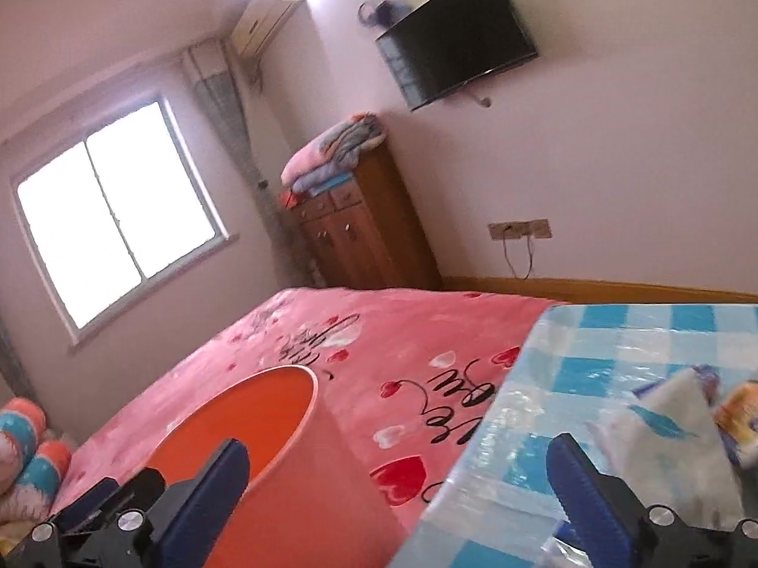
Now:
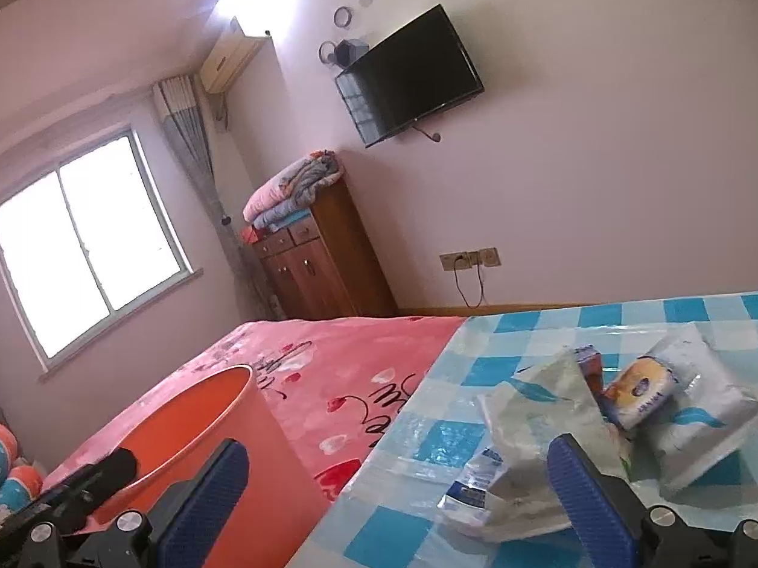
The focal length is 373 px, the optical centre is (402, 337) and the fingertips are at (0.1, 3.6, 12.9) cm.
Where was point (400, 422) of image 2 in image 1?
[484, 433]
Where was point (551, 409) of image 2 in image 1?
[679, 447]
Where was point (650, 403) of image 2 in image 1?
out of view
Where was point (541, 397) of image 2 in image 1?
[669, 431]
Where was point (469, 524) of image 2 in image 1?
out of view
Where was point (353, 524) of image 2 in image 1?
[439, 560]
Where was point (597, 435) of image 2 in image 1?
[723, 479]
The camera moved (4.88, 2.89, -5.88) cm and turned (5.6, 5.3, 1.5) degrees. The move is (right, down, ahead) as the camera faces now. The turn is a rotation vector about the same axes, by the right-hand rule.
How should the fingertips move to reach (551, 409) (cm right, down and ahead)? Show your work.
Match in image 1: (679, 447)
Lens distortion: too large to triangulate
Depth by eye ≈ 23.2 cm
Right of the camera ≈ 9.9 cm
Down from the camera ≈ 4.8 cm
Offset = (right, down, depth) - fingertips = (9.9, 4.8, 23.2) - (0.1, 3.6, 12.9) = (9.8, 1.2, 10.3) cm
If I closed now, would that point be between the fingertips? no
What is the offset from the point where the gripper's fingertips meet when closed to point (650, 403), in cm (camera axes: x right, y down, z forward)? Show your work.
Match in image 1: out of view, so can't triangulate
Depth by eye ≈ 20.9 cm
Right of the camera ≈ 16.8 cm
Down from the camera ≈ 4.4 cm
Offset = (right, down, depth) - fingertips = (16.8, 4.4, 20.9) - (0.1, 3.6, 12.9) = (16.7, 0.8, 8.0) cm
If I closed now, would that point be between the fingertips? no
